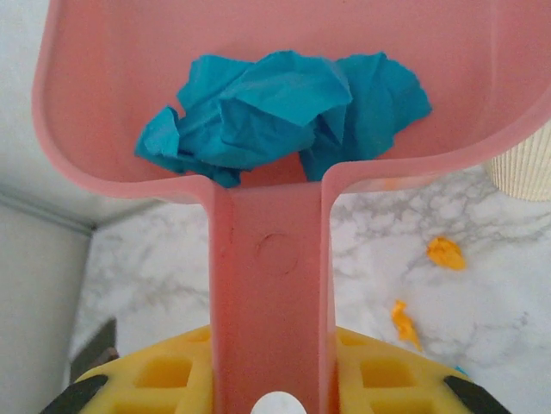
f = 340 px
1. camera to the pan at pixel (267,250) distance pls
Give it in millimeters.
Somewhere near 72 mm.
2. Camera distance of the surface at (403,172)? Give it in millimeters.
Estimated at 65 mm.
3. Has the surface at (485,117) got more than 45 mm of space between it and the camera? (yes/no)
yes
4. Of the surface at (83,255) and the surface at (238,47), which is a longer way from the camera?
The surface at (83,255), by depth.
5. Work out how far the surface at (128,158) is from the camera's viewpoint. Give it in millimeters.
It's roughly 113 mm from the lens.
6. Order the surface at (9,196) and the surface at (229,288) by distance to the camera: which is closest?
It's the surface at (229,288).
